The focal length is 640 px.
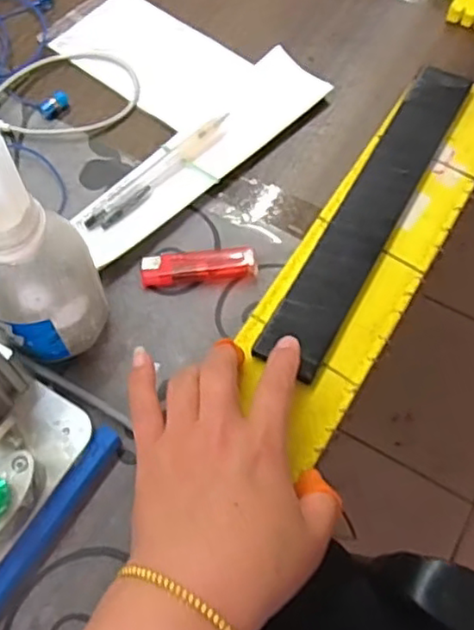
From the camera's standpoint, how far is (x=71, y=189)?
0.475 meters

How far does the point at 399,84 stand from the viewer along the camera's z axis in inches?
20.64

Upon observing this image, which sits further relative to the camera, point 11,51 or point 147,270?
point 11,51

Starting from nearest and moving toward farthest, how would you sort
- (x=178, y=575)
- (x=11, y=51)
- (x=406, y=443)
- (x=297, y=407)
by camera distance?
(x=178, y=575) < (x=297, y=407) < (x=11, y=51) < (x=406, y=443)

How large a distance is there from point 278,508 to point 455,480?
0.816m

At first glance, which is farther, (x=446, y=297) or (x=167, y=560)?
(x=446, y=297)

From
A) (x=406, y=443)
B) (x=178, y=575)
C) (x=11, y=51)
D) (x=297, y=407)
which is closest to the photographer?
(x=178, y=575)

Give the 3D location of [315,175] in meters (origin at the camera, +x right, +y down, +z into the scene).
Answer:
(0.059, -0.106, 0.482)

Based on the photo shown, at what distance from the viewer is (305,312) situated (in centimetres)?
40.6

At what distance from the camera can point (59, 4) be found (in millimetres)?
573

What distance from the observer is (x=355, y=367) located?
1.316 feet

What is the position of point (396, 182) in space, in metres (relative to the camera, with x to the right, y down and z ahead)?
(0.113, -0.094, 0.454)

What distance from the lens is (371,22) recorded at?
0.558m

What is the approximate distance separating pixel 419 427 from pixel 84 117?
0.776 meters

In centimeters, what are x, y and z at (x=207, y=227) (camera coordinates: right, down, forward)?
(-2.2, -6.3, 46.0)

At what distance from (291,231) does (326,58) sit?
18.0cm

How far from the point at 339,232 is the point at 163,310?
0.427ft

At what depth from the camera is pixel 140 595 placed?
266 millimetres

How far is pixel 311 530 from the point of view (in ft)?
1.052

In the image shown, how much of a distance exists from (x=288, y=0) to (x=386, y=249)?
278 mm

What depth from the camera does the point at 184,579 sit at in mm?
271

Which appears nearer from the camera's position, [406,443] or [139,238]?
[139,238]

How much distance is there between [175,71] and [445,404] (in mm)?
758
